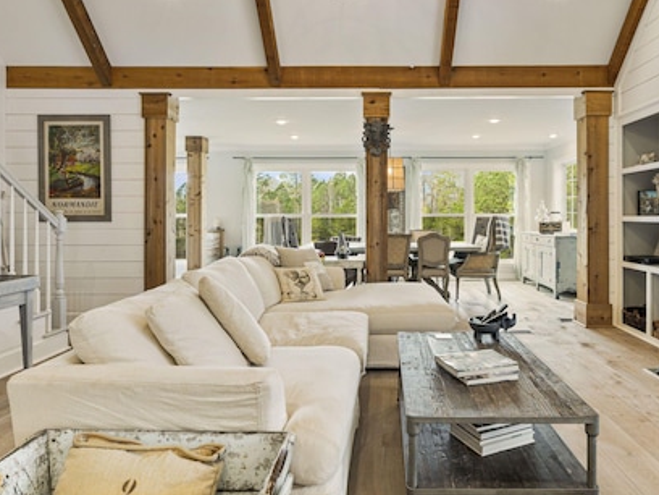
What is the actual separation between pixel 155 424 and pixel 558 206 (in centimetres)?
774

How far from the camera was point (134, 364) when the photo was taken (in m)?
1.73

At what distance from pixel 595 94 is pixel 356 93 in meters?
2.37

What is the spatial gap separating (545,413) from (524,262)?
6.76 m

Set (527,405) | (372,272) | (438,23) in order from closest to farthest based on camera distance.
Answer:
(527,405) < (438,23) < (372,272)

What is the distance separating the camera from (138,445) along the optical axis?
1448 mm

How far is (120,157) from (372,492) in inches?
162

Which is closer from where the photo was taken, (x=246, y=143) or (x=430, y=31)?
(x=430, y=31)

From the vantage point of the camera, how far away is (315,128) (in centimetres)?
700

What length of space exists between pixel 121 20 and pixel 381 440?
4140 mm

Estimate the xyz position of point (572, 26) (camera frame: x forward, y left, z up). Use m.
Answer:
(4.10, -2.22, 2.01)

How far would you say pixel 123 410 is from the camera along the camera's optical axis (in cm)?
162

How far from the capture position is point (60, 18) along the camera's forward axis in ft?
14.7

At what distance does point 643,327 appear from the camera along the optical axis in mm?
4232

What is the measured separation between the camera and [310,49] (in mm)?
4540

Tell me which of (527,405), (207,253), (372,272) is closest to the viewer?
(527,405)

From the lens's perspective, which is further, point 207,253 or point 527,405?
point 207,253

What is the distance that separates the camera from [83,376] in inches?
65.2

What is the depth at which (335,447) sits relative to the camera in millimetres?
1655

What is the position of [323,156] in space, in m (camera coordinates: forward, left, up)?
(8.55, 0.08, 1.62)

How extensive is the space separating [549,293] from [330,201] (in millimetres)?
4018

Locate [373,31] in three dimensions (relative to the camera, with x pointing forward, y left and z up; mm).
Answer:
(4321, -412, 1984)

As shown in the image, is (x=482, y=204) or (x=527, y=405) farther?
(x=482, y=204)
